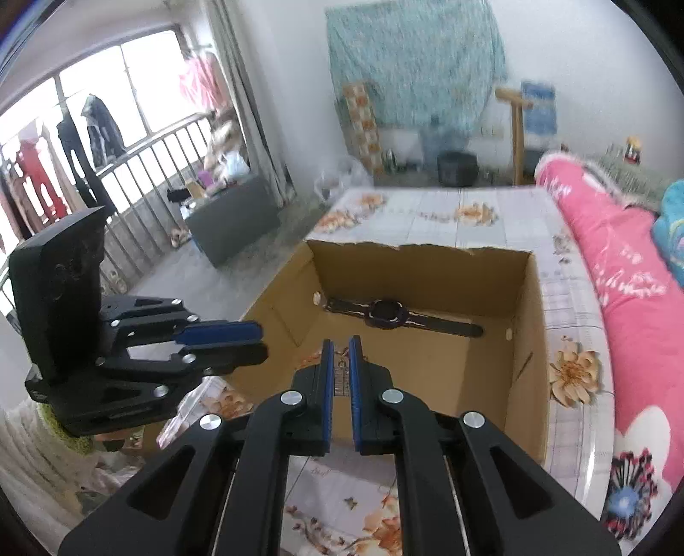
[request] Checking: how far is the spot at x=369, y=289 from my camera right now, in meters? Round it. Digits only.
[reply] 0.38
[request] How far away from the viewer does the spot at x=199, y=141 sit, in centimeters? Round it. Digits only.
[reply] 219
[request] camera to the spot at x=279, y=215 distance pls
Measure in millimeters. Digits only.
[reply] 1867
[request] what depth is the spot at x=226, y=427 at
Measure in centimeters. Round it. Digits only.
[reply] 6
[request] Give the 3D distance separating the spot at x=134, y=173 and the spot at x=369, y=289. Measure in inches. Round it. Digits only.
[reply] 100
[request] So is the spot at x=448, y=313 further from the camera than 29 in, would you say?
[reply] no
